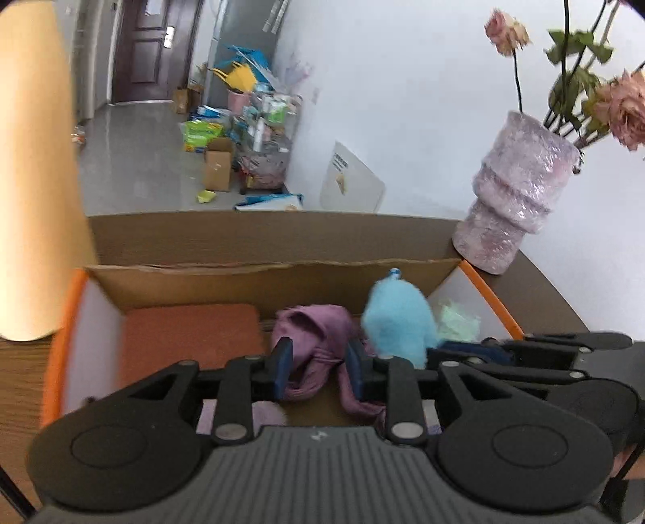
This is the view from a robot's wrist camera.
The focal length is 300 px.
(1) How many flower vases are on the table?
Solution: There is one flower vase on the table.
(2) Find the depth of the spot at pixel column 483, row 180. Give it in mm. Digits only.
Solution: 378
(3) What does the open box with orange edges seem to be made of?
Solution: Cardboard
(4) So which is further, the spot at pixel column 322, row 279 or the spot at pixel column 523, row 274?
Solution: spot at pixel column 523, row 274
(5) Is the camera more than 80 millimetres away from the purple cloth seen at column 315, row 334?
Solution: yes
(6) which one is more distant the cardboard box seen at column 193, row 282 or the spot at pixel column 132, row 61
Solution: spot at pixel column 132, row 61
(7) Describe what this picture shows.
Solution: A black gripper is in front of an open box holding a purple cloth, a fuzzy light blue item and a reddish-brown item, on a wooden table with a vase of flowers, with a cluttered floor and a dark door in the background.
